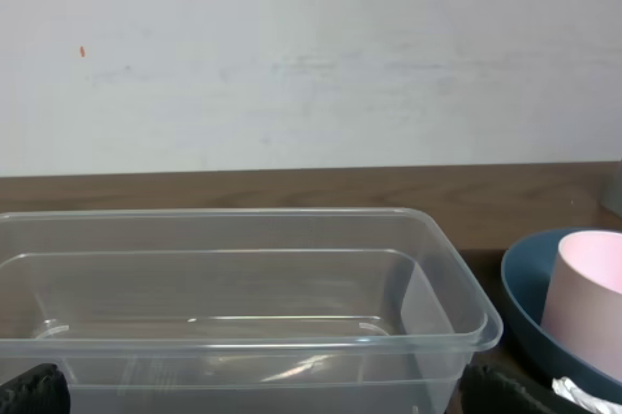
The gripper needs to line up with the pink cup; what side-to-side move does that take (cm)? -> right by 19.9cm
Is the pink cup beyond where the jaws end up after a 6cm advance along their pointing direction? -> yes
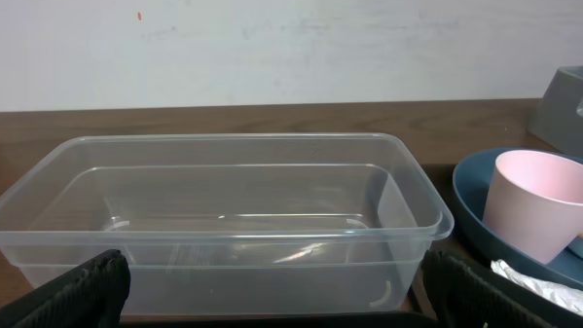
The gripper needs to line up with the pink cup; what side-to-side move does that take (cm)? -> right by 20.0cm
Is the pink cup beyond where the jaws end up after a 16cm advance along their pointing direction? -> no
